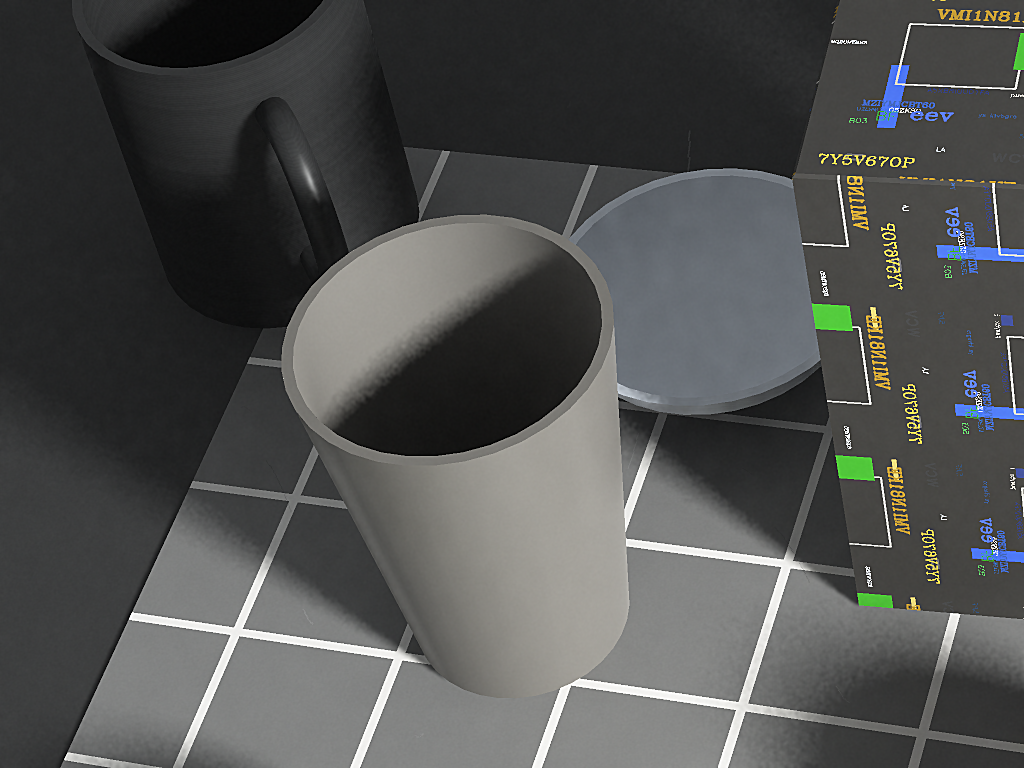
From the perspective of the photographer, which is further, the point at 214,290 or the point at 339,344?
the point at 214,290

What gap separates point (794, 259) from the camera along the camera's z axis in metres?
0.988

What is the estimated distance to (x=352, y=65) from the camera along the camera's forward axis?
0.971 m

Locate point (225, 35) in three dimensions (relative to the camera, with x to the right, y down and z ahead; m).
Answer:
(-0.088, -0.107, 1.033)

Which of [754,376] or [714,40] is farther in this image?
[714,40]

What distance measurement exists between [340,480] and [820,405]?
0.173 meters

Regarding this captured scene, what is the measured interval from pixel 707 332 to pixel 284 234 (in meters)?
0.127

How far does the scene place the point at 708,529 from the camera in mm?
937

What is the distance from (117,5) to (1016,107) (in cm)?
31.7

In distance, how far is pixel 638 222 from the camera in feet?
3.270

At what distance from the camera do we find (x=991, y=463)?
85.1 centimetres

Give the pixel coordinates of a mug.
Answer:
(250, 141)

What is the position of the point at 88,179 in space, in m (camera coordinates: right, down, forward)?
(-0.135, -0.065, 1.078)

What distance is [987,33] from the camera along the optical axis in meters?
0.809

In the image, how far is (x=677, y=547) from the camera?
934 millimetres

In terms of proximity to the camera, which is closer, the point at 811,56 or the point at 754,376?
the point at 754,376

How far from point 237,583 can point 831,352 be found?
0.207 m

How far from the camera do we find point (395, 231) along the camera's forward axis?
2.869ft
